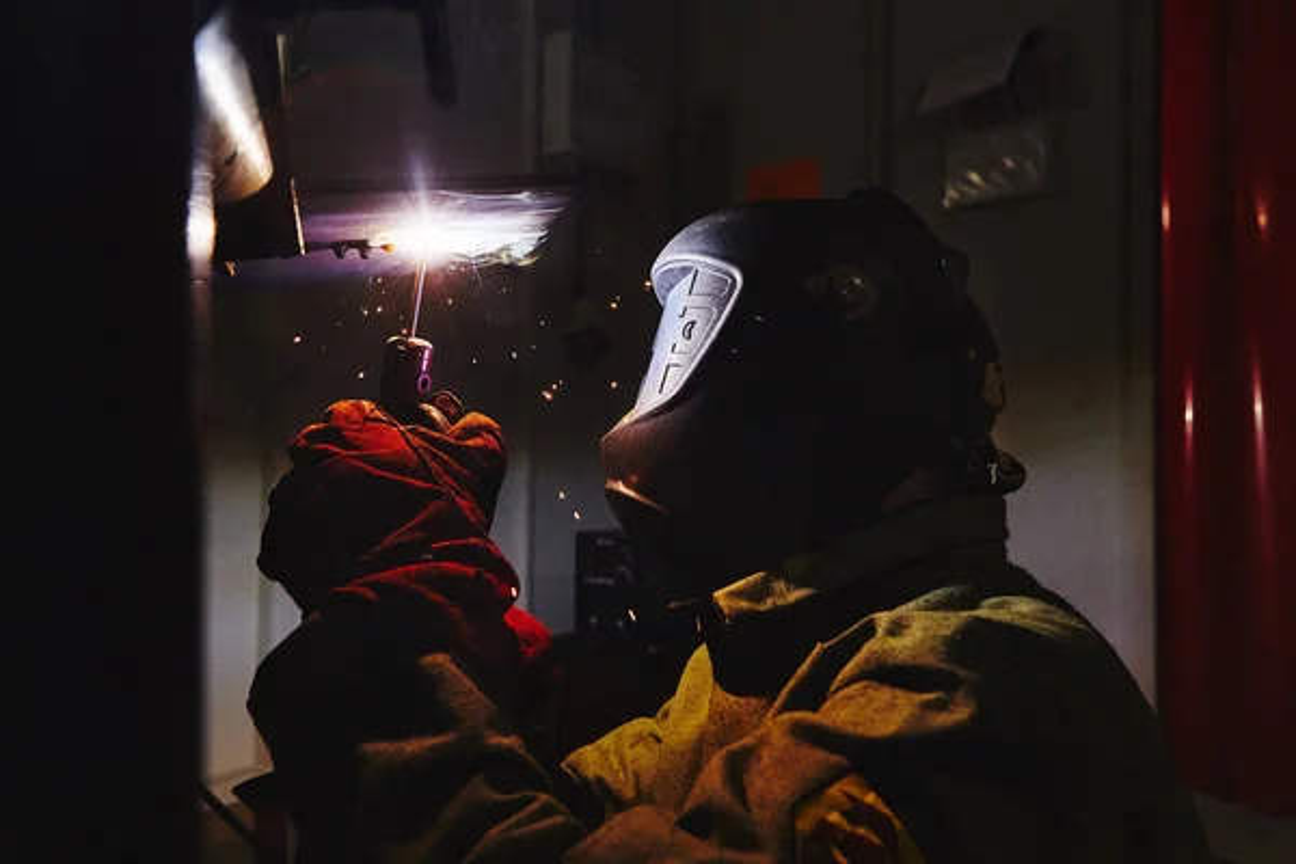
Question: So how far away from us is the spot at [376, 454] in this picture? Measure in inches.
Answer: approx. 39.1 in

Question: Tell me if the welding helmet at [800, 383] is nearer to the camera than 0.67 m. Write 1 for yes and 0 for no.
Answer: 0

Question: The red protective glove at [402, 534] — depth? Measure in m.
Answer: approx. 0.984 m

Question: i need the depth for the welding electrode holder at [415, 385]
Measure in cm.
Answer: approx. 104.1 cm

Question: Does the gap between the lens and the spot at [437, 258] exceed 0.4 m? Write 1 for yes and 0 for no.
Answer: 1

